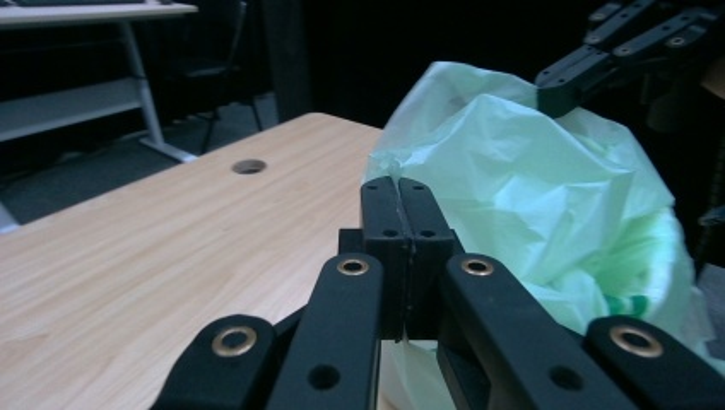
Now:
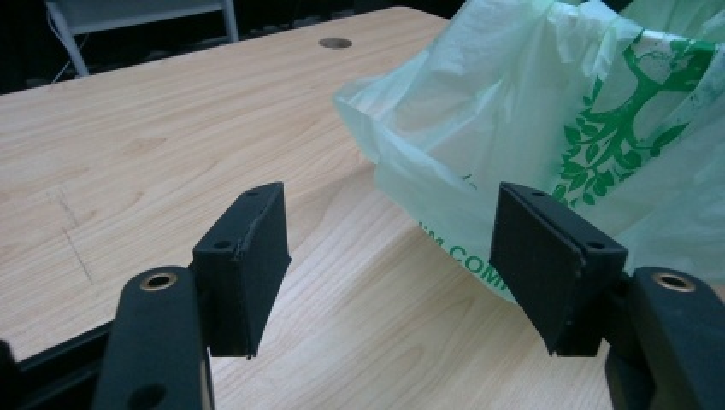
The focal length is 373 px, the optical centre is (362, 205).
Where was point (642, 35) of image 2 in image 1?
moved
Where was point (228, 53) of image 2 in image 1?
[131, 196]
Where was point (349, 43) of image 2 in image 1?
[264, 165]
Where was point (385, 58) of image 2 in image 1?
[301, 180]
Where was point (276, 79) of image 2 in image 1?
[185, 224]
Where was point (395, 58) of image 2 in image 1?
[312, 178]
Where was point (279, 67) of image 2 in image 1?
[189, 207]
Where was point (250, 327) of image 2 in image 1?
on the gripper
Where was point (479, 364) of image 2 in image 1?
out of view
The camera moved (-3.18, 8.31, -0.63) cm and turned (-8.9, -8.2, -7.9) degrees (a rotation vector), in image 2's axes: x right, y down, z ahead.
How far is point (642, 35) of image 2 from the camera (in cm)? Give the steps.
In image 1: it moved, so can't triangulate
Depth: about 13.3 cm
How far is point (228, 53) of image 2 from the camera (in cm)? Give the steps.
In image 1: (131, 196)
Lens distortion: small
Without the rotation = (131, 196) rotated by (8.9, 8.2, 7.9) degrees = (202, 113)
Parallax in y = 113 - 53 = 60 px
Pixels from centre = 113 - 205 = -92 px
Depth = (focal length * move down - pixels from centre * move ahead) / parallax = (373 * 8.31 - (-92) * (-0.63)) / 60 = (3099.63 - 57.96) / 60 = 3041.67 / 60 = 50.7 cm
